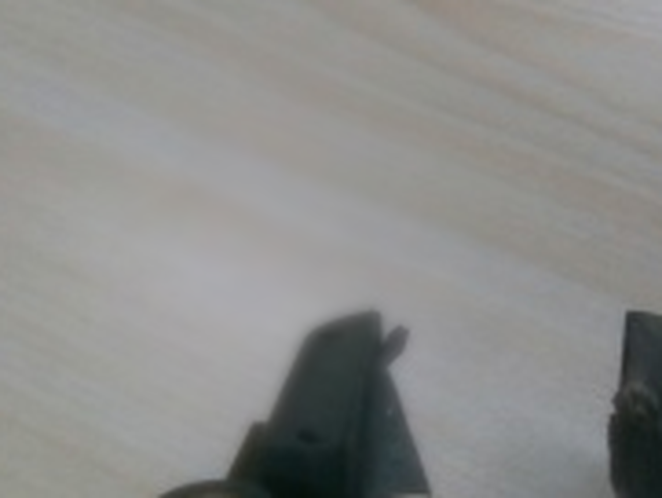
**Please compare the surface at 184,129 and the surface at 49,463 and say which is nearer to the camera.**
the surface at 49,463

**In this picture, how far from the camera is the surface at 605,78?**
~0.194 m

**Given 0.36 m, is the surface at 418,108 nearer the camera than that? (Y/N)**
Y

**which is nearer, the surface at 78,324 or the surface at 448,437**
the surface at 448,437

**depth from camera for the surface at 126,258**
~0.198 m

